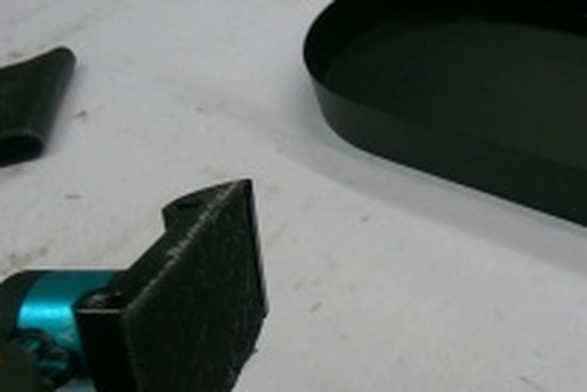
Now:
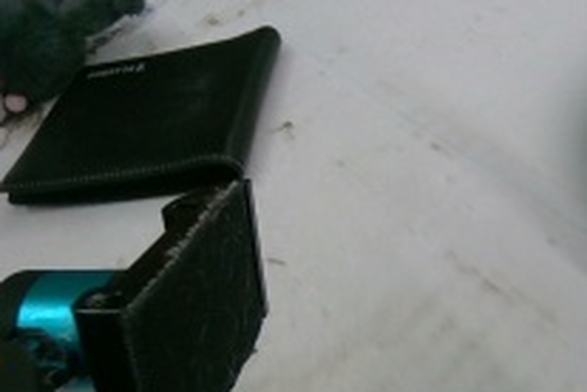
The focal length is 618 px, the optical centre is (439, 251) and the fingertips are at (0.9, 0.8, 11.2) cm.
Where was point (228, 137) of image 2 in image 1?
[29, 118]
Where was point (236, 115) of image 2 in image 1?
[36, 104]
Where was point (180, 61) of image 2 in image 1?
out of view
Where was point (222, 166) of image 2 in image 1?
[23, 137]
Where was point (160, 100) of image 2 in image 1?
out of view
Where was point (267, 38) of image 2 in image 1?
[63, 56]
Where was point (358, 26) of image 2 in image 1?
[141, 45]
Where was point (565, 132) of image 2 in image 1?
[292, 87]
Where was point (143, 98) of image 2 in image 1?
out of view
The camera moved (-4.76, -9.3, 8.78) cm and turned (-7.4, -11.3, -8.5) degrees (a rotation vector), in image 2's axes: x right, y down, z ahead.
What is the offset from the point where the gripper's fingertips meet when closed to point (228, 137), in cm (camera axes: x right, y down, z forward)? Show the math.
In image 1: (29, 118)
Lens distortion: small
Corrected for the turn = (29, 118) rotated by (7.4, 11.3, 8.5) degrees = (201, 2)
Disparity in y = 2 - 137 = -135 px
Pixels from centre = 2 - 251 = -249 px
Depth = (focal length * move down - pixels from centre * move ahead) / disparity = (618 * (-9.3) - (-249) * 8.78) / (-135) = (-5747.4 - (-2186.22)) / (-135) = -3561.18 / (-135) = 26.4 cm
Right of the camera = (x - centre x) * depth / focal length = (228 - 439) * 26.4 / 618 = -9.0 cm
Down from the camera = (y - centre y) * depth / focal length = (137 - 251) * 26.4 / 618 = -4.9 cm
Offset = (right, down, depth) - fingertips = (-9.0, -4.9, 26.4) - (0.9, 0.8, 11.2) = (-9.9, -5.7, 15.2) cm
If I closed now, would that point be between the fingertips? no
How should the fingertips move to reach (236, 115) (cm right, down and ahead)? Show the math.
In image 1: (36, 104)
Lens distortion: small
Corrected for the turn = (36, 104) rotated by (7.4, 11.3, 8.5) degrees = (208, -12)
Disparity in y = -12 - 115 = -127 px
Pixels from centre = -12 - 251 = -263 px
Depth = (focal length * move down - pixels from centre * move ahead) / disparity = (618 * (-9.3) - (-263) * 8.78) / (-127) = (-5747.4 - (-2309.14)) / (-127) = -3438.26 / (-127) = 27.1 cm
Right of the camera = (x - centre x) * depth / focal length = (236 - 439) * 27.1 / 618 = -8.9 cm
Down from the camera = (y - centre y) * depth / focal length = (115 - 251) * 27.1 / 618 = -6.0 cm
Offset = (right, down, depth) - fingertips = (-8.9, -6.0, 27.1) - (0.9, 0.8, 11.2) = (-9.8, -6.8, 15.9) cm
If I closed now, would that point be between the fingertips? no
